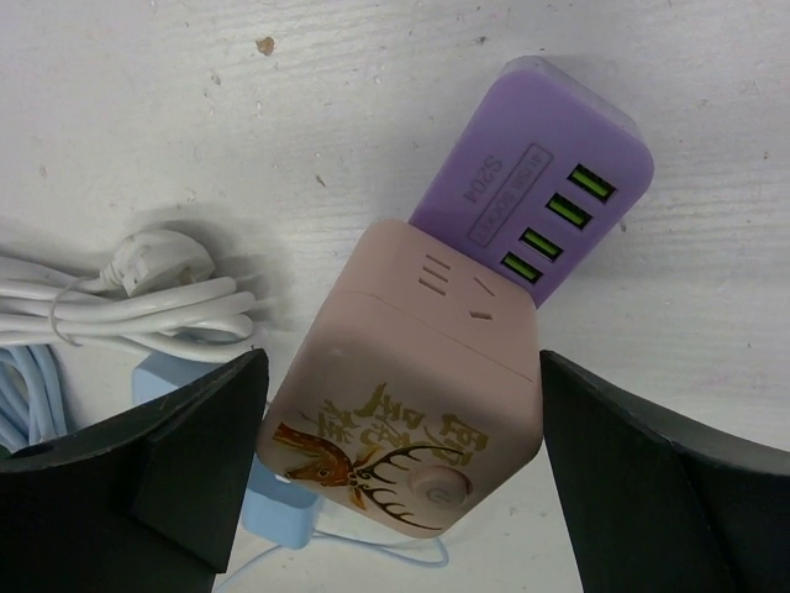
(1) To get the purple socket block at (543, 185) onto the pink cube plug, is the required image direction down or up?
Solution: down
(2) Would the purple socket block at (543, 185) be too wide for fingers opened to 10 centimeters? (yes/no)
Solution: no
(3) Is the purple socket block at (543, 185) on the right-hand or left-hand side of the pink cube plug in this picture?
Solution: right
